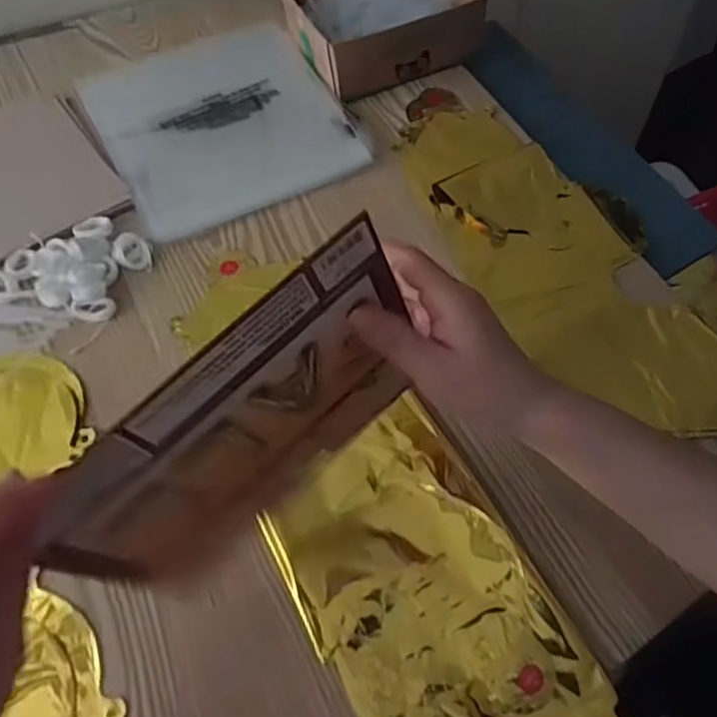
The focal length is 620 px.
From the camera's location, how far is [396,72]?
63.1 centimetres

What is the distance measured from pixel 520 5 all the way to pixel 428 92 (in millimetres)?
507

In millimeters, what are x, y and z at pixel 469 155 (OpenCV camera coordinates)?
(113, -203, 588)

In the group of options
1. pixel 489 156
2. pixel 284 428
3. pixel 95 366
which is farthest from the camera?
pixel 489 156

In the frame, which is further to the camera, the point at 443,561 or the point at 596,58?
the point at 596,58

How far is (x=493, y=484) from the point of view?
0.45 metres

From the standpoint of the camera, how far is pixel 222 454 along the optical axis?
320 mm

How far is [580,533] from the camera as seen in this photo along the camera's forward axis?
0.43m

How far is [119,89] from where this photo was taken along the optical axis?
2.115 feet

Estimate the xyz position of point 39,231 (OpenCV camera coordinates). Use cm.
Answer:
(-25.5, -11.1, 56.9)

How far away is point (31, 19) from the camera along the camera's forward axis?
2.292ft

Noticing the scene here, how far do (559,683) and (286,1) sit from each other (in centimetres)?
65.1

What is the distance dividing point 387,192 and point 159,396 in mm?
373

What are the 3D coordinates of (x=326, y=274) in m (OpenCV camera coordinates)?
(-0.012, -0.040, 0.288)

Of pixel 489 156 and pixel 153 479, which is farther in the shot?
pixel 489 156

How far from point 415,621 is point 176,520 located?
0.583 feet

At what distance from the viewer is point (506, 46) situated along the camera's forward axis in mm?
702

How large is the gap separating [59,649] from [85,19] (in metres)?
0.64

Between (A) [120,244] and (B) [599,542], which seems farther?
(A) [120,244]

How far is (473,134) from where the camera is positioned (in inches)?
23.56

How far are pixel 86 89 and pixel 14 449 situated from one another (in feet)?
1.17

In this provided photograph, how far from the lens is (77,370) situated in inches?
20.56

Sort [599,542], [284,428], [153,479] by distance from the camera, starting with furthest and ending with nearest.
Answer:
[599,542] > [284,428] > [153,479]
